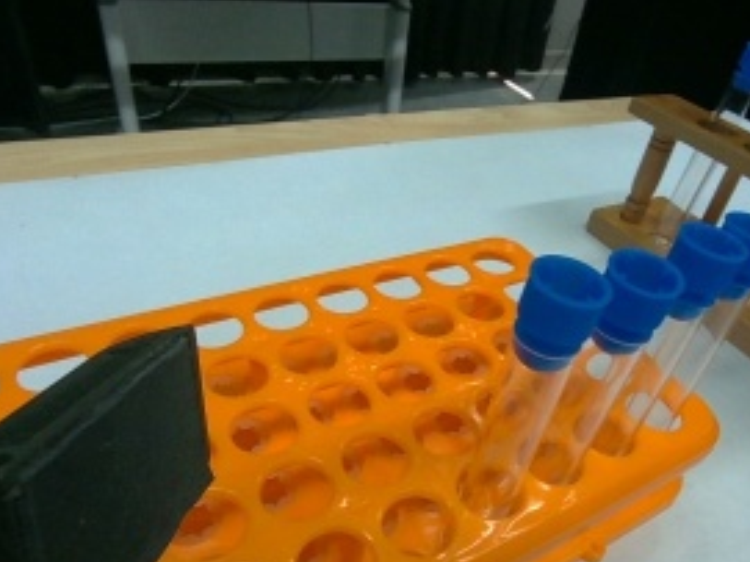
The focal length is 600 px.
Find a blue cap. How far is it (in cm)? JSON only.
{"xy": [643, 278], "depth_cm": 12.8}
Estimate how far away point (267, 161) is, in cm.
38.7
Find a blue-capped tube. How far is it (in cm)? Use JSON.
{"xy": [565, 292], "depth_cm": 11.8}
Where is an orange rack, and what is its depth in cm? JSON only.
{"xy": [330, 560], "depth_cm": 14.5}
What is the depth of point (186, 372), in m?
0.082
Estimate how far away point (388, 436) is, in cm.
16.9
